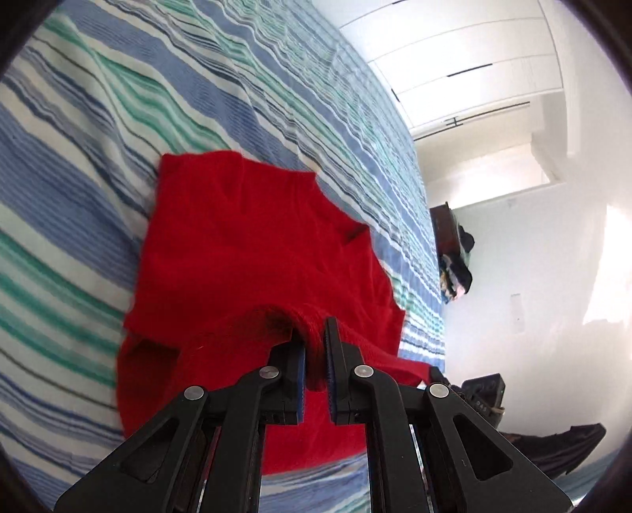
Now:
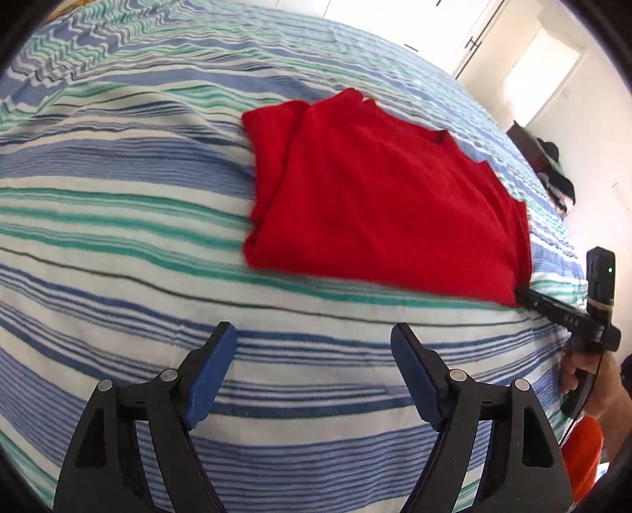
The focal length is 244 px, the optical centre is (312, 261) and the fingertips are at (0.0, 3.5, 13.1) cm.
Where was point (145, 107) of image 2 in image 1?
[77, 89]
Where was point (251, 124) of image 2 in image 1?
[166, 175]
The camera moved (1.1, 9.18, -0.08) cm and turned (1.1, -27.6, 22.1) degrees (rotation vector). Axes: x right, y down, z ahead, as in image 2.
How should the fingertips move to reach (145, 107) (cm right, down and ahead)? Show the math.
Match in image 1: (77, 89)
Lens distortion: too large to triangulate
Depth by eye ≈ 16.4 cm
Right of the camera ≈ -16.8 cm
Down from the camera ≈ -15.5 cm
From the fingertips = (right, down, depth) - fingertips = (-16.8, -15.5, 16.4) - (0.0, 3.5, 13.1) = (-16.8, -19.0, 3.3) cm
Between the fingers? no
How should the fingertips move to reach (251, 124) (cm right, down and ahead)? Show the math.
Match in image 1: (166, 175)
Lens distortion: too large to triangulate
Depth by eye ≈ 17.9 cm
Right of the camera ≈ -5.1 cm
Down from the camera ≈ -11.6 cm
From the fingertips = (right, down, depth) - fingertips = (-5.1, -11.6, 17.9) - (0.0, 3.5, 13.1) = (-5.1, -15.1, 4.8) cm
Between the fingers? no
